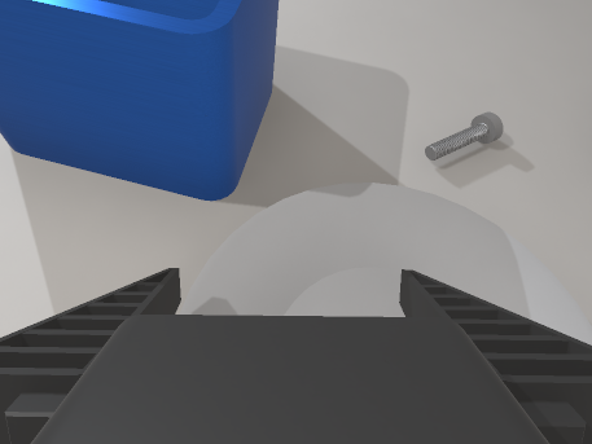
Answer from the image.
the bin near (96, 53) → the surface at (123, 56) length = 10 mm
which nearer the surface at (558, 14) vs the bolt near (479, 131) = the bolt near (479, 131)
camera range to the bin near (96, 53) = 128 mm
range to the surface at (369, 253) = 180 mm
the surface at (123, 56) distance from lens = 127 mm
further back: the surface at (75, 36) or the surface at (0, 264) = the surface at (0, 264)
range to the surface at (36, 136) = 177 mm
